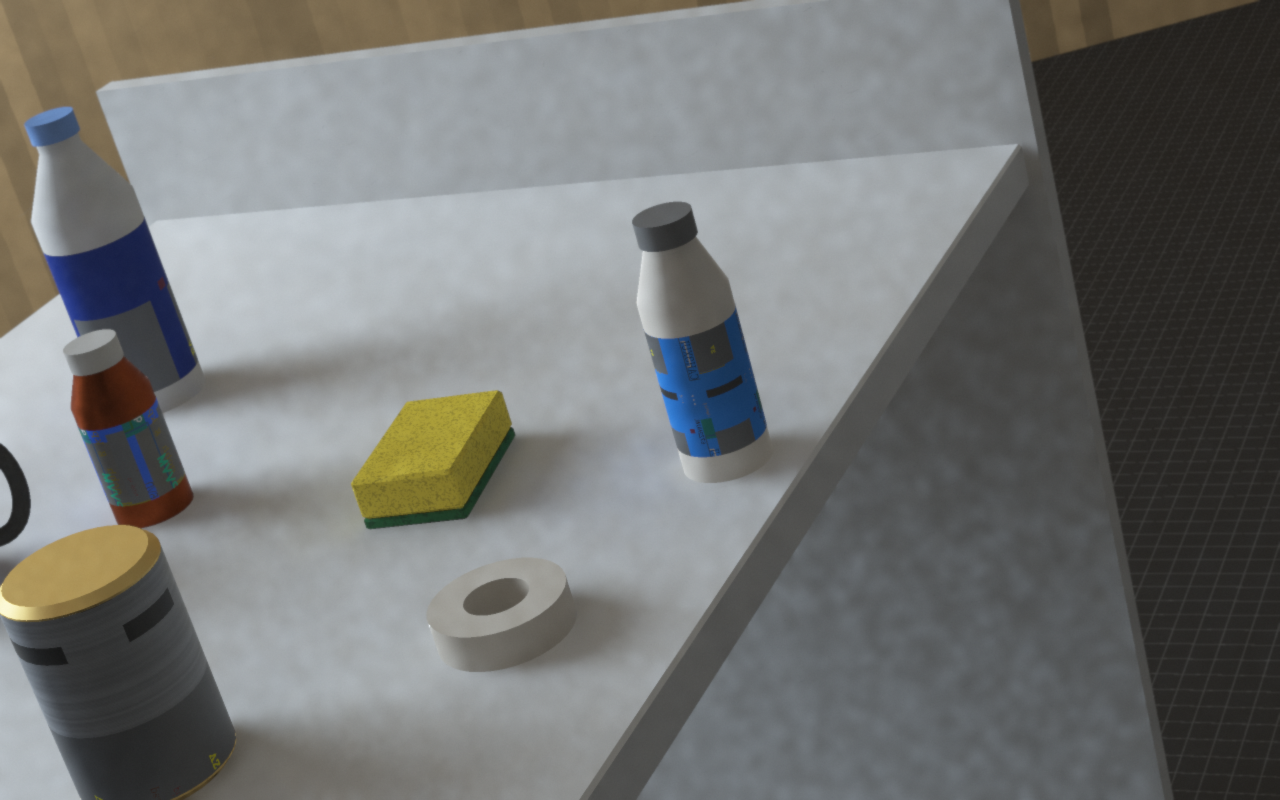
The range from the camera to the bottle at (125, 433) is 49.2 inches.
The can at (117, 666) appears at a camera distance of 38.2 inches.
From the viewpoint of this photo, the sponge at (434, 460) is 46.6 inches away.
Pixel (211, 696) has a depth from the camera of 39.9 inches.
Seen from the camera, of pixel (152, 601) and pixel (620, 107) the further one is pixel (620, 107).
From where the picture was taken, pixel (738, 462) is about 44.9 inches away.
